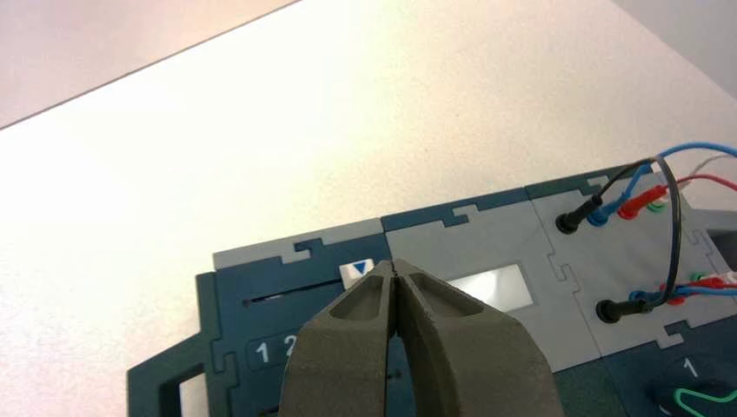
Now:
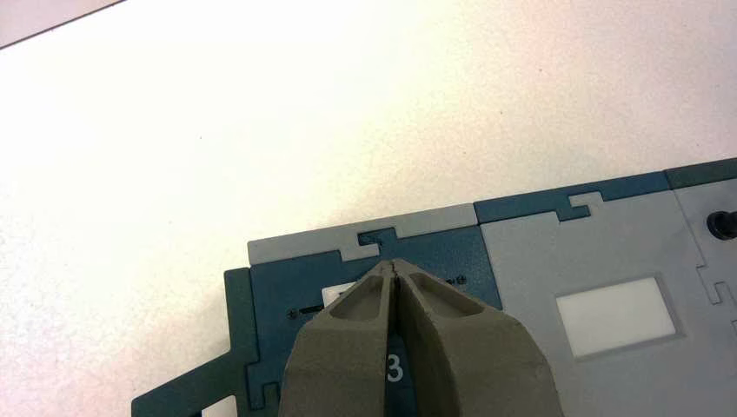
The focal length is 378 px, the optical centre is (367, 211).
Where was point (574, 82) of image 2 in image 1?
[485, 123]
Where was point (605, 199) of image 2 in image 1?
[480, 209]
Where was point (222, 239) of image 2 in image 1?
[200, 262]
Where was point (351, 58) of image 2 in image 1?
[303, 114]
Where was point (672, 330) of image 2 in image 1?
[530, 301]
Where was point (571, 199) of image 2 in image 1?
[454, 210]
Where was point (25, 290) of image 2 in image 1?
[36, 312]
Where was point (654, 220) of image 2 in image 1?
[516, 222]
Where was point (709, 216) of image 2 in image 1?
[557, 218]
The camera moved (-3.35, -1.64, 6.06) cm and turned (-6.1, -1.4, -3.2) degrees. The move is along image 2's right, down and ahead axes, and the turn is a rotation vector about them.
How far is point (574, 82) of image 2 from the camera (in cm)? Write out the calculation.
Match in image 1: (485, 123)
Lens distortion: small
With the camera's turn undone = (485, 123) rotated by (6.1, 1.4, 3.2) degrees = (505, 86)
Disparity in x = 505 − 574 = -69 px
Pixels from centre = 505 − 367 = 138 px
Depth = (focal length × move right − pixels from centre × move ahead) / disparity = (378 × (-3.35) − 138 × 6.06) / (-69) = (-1266.3 − 836.28) / (-69) = -2102.58 / (-69) = 30.5 cm
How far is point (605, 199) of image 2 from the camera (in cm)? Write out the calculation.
Match in image 1: (480, 209)
Lens distortion: small
With the camera's turn undone = (480, 209) rotated by (6.1, 1.4, 3.2) degrees = (492, 175)
Disparity in x = 492 − 605 = -113 px
Pixels from centre = 492 − 367 = 125 px
Depth = (focal length × move right − pixels from centre × move ahead) / disparity = (378 × (-3.35) − 125 × 6.06) / (-113) = (-1266.3 − 757.5) / (-113) = -2023.8 / (-113) = 17.9 cm
